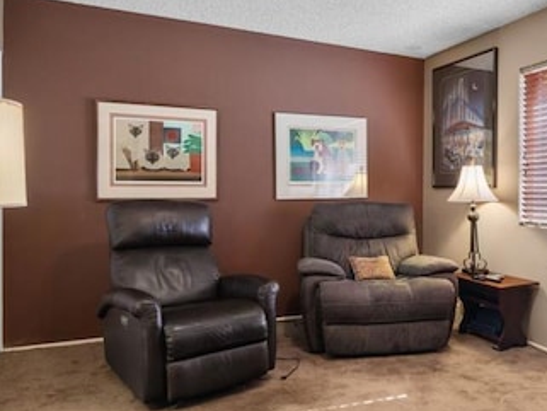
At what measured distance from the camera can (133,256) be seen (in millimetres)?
3375

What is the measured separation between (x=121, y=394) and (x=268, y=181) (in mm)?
1996

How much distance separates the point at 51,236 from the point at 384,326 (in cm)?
243

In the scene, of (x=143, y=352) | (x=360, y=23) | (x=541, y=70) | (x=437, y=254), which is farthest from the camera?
(x=437, y=254)

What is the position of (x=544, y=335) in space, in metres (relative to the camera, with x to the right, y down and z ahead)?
(1.92, 0.92, 3.18)

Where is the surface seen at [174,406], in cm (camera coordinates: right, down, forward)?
(-48, 104, 271)

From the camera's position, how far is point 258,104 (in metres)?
4.22

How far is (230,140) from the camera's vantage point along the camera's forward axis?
13.7 ft

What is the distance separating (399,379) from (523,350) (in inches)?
41.9

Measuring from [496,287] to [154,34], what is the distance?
3.18 metres

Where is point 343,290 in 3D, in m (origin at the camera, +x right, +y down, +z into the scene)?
(0.49, 0.57, 3.26)

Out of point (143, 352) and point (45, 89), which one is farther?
point (45, 89)

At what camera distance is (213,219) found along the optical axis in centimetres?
417

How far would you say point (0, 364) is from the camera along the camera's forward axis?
3539 millimetres

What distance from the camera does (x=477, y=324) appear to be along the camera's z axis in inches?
140

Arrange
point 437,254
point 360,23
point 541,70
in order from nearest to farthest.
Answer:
point 541,70
point 360,23
point 437,254

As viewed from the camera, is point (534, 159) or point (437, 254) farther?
point (437, 254)

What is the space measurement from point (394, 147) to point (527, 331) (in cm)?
209

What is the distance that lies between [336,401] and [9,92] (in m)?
2.98

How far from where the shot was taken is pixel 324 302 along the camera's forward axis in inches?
128

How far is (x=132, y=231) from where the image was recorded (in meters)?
3.35

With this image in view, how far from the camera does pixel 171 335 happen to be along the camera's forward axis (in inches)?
103

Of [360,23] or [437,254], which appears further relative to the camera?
[437,254]
